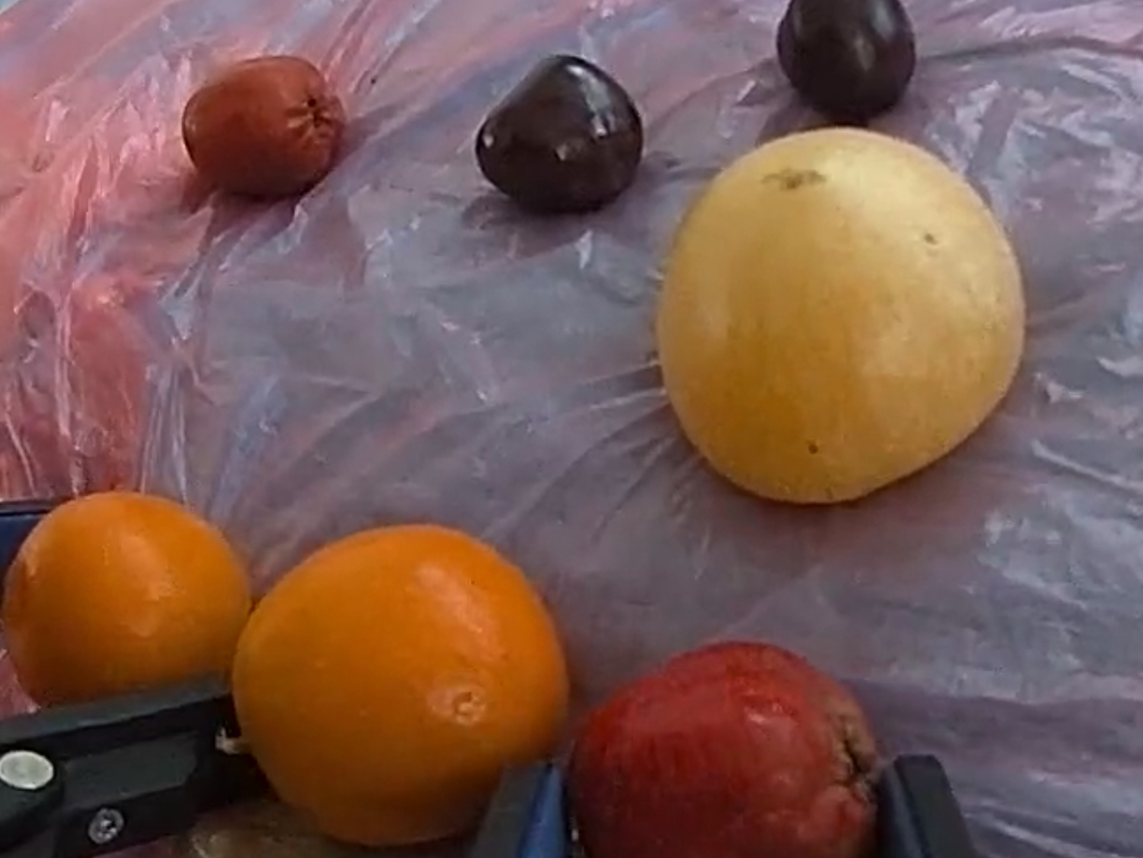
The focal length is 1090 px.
- Measure the width of the yellow grapefruit located at column 842, row 311 from the image.
- approximately 50 millimetres
- I'd like to know which is nearer the camera: the yellow grapefruit located at column 842, row 311 or the red apple located at column 727, row 786.
- the red apple
